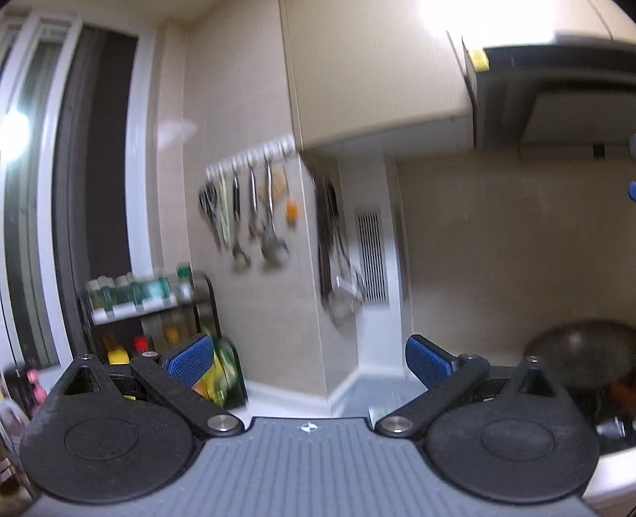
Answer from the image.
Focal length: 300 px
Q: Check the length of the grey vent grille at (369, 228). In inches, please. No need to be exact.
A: 11 in
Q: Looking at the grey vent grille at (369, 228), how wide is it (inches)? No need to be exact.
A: 3 in
